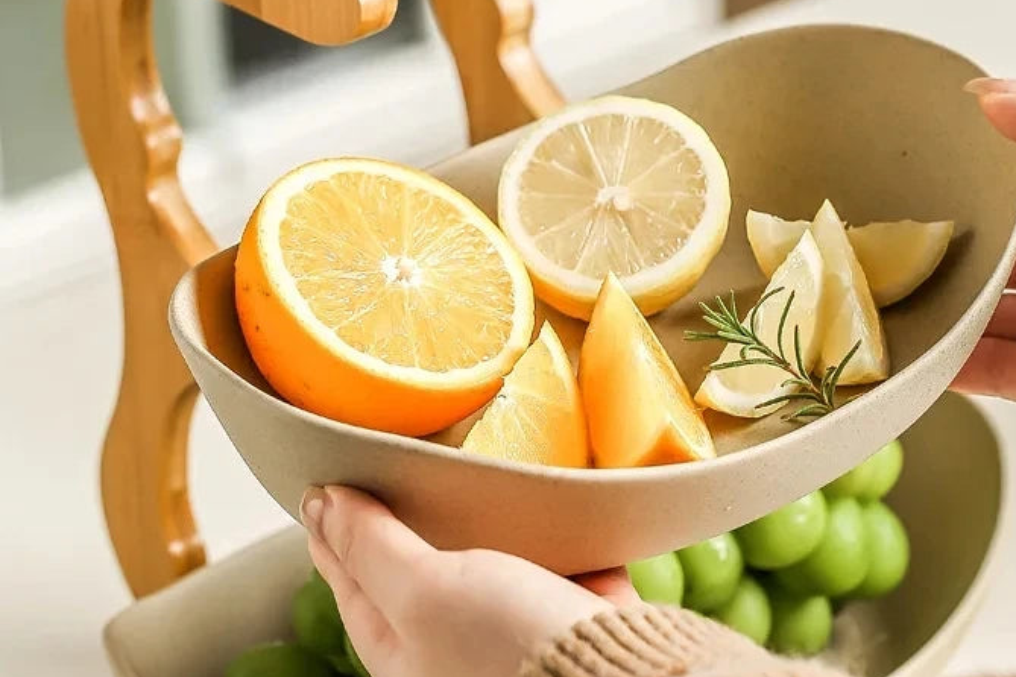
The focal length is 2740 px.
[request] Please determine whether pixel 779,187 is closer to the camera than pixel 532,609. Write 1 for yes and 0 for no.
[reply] 0
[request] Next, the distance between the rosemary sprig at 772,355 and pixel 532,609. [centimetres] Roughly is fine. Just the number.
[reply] 12
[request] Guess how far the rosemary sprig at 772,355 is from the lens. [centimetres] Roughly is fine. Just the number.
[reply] 75
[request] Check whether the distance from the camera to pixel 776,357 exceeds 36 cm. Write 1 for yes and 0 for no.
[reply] 1
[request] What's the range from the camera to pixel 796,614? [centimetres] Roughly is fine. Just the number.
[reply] 84
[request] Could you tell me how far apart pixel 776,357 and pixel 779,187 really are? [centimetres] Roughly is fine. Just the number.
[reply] 10
